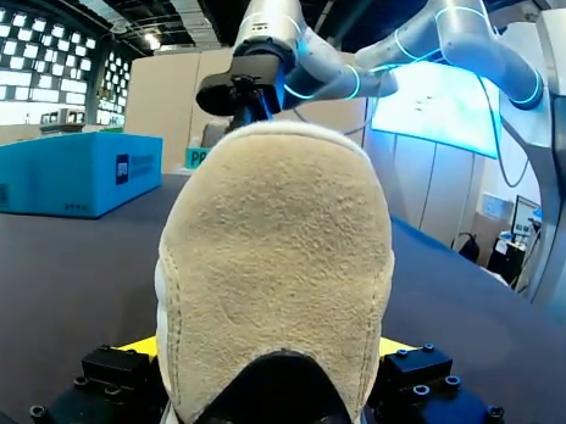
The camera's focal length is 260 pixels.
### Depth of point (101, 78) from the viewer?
Somewhere near 440.0 cm.

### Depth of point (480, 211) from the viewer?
Somewhere near 237.8 cm.

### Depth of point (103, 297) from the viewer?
Somewhere near 16.1 cm.

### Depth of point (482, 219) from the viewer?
Somewhere near 222.7 cm.

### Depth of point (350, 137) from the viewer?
Somewhere near 210.6 cm.

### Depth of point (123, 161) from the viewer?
Somewhere near 42.2 cm.

